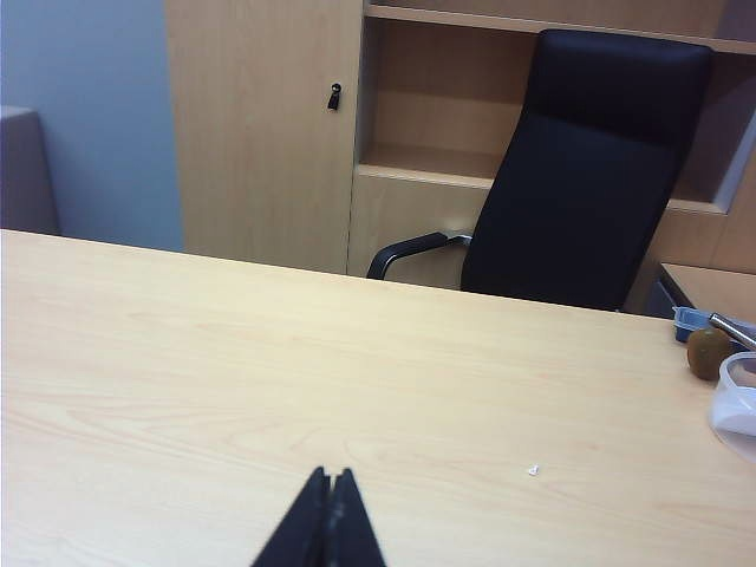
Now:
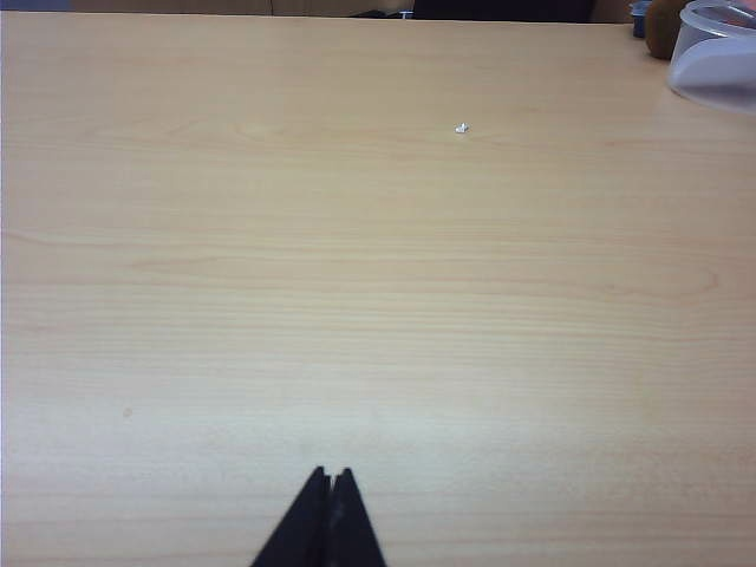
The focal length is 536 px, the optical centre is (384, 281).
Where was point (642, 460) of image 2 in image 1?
out of view
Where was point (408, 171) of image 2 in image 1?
[491, 527]
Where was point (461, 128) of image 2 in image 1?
[533, 469]
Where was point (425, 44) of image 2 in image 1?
[494, 334]
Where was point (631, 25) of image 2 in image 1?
[673, 326]
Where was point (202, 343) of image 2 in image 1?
out of view
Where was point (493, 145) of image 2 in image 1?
[561, 496]
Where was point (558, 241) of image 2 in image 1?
out of view
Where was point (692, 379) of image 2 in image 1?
out of view
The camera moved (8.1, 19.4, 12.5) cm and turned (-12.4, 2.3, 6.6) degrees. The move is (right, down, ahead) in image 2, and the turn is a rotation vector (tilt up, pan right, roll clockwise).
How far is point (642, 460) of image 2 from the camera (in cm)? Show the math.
Same point in image 1: out of view, so can't triangulate
Depth by eye ≈ 23.0 cm
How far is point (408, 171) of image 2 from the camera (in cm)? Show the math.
Same point in image 1: (491, 527)
Lens distortion: small
With the camera's turn undone = (491, 527) rotated by (12.4, -2.3, -6.6) degrees = (481, 385)
Shift in y = 385 − 171 = 214 px
Pixels from centre = 385 − 281 = 104 px
Depth = (focal length × move down − pixels from centre × move ahead) / shift = (536 × 19.4 − 104 × 12.5) / 214 = (10398.4 − 1300) / 214 = 9098.4 / 214 = 42.5 cm
